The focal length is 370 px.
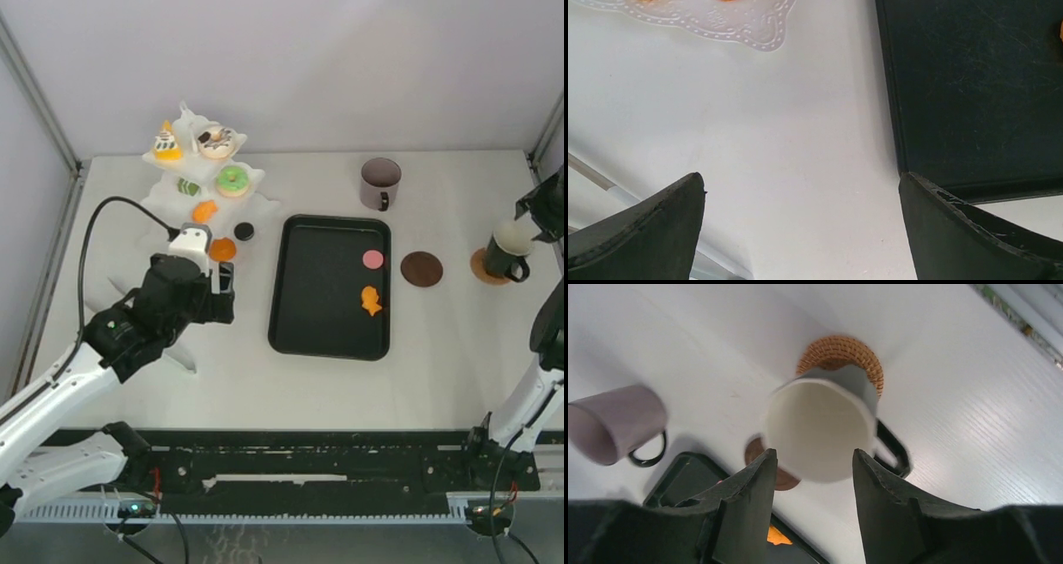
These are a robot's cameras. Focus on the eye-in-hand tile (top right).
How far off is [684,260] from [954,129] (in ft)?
0.955

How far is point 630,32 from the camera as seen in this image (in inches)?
13.39

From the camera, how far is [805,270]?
1.065ft

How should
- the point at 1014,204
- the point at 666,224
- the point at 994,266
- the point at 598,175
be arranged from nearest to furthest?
the point at 994,266 < the point at 666,224 < the point at 598,175 < the point at 1014,204

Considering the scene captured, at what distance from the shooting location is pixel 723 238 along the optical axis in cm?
32.3

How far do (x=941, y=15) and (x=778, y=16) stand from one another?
0.160 metres

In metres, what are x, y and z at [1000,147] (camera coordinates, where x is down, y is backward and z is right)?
(0.007, -0.351, 0.174)

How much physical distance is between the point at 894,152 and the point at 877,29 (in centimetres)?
12.0

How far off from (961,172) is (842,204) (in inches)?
4.51

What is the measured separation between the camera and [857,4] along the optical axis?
0.360m

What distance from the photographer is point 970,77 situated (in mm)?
358

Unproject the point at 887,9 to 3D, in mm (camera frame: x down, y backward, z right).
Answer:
(-127, -360, 71)

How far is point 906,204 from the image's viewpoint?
0.464 feet

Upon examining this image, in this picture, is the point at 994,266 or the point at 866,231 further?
the point at 866,231

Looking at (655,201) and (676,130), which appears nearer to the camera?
(655,201)

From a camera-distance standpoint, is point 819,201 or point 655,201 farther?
point 819,201

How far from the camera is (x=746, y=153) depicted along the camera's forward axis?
334 mm

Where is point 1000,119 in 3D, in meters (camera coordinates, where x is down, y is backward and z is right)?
(-0.019, -0.355, 0.176)

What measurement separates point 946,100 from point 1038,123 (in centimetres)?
9.2

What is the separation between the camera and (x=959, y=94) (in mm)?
355

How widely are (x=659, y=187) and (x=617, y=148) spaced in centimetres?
5.2

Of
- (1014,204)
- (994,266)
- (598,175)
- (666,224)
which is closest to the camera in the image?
(994,266)

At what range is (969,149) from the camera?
34.9 centimetres
